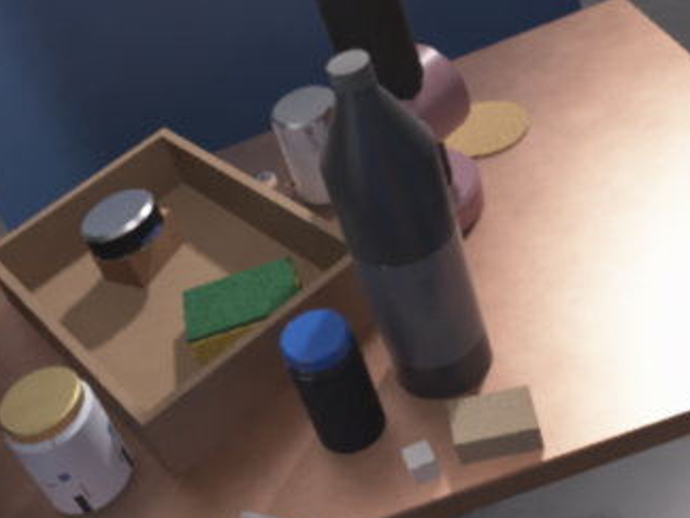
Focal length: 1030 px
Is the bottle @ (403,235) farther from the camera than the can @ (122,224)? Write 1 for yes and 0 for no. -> 0
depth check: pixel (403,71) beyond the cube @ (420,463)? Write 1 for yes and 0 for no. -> 1
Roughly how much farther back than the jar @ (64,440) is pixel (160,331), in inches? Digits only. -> 8.3
